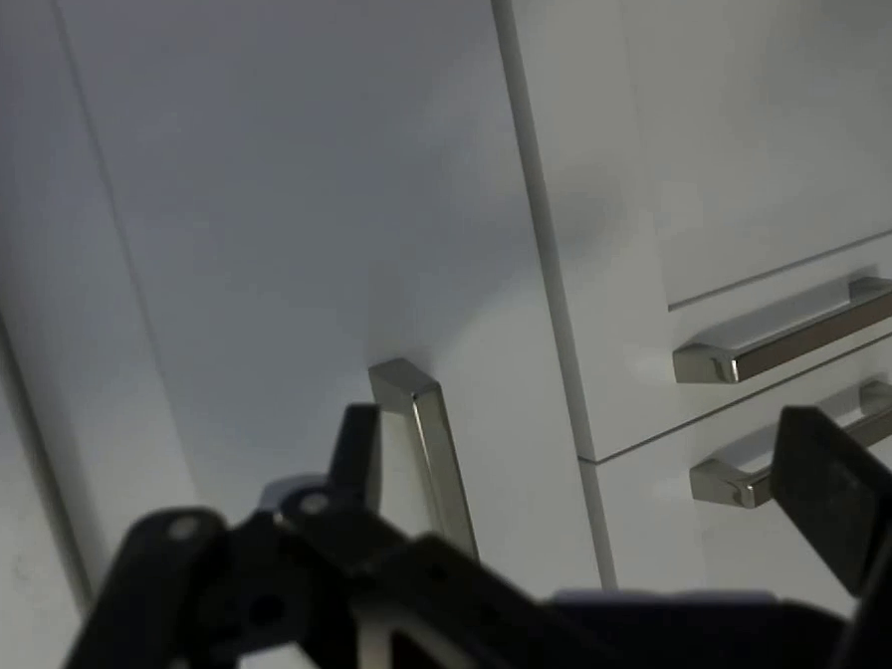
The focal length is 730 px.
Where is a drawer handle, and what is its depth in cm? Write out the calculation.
Location: (436, 468)
Edges: (392, 360), (477, 550)
Span in pixels = sqrt((477 - 392)**2 + (550 - 360)**2) = 208 px
Physical span ~ 7.7 cm
Depth = focal length * physical span / span in pixels = 730 * 7.7 / 208 = 27.0 cm
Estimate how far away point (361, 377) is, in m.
0.28
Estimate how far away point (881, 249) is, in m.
0.42
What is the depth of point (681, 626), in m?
0.09
